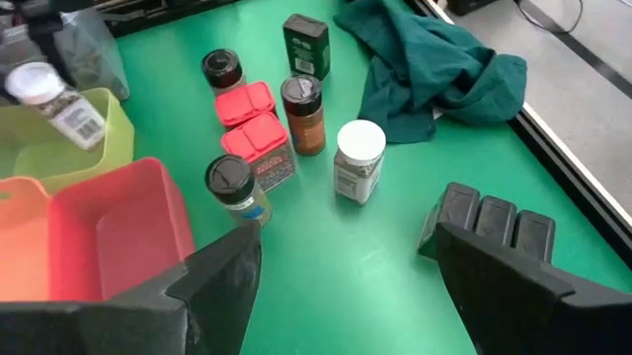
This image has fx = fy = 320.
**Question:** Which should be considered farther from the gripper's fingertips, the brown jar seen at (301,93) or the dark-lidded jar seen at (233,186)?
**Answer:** the brown jar

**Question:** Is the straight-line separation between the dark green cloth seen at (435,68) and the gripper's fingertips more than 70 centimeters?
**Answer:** nope

